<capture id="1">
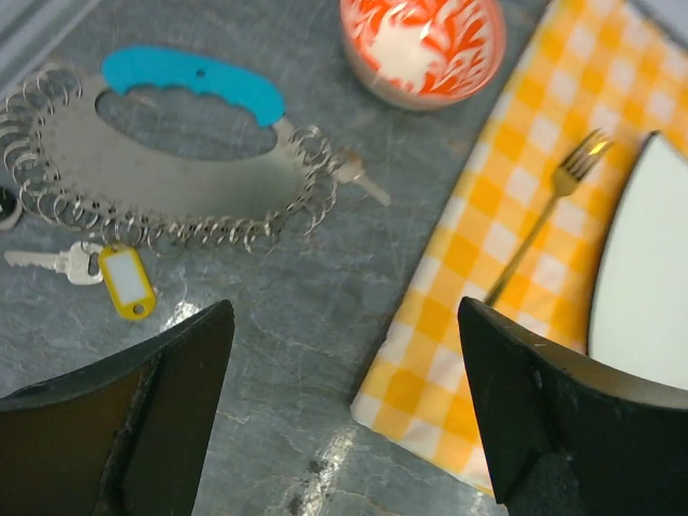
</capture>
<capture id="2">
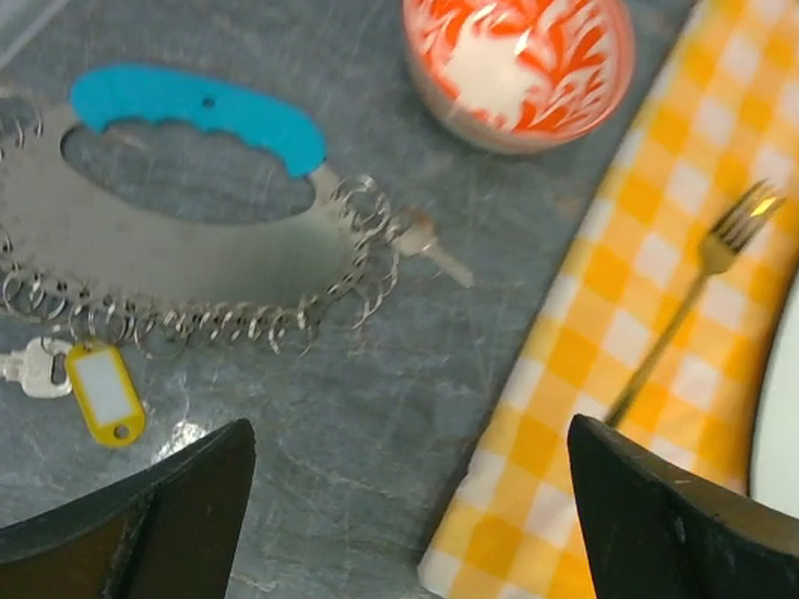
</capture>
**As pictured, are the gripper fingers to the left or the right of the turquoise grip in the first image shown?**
right

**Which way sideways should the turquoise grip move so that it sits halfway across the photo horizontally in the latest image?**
right

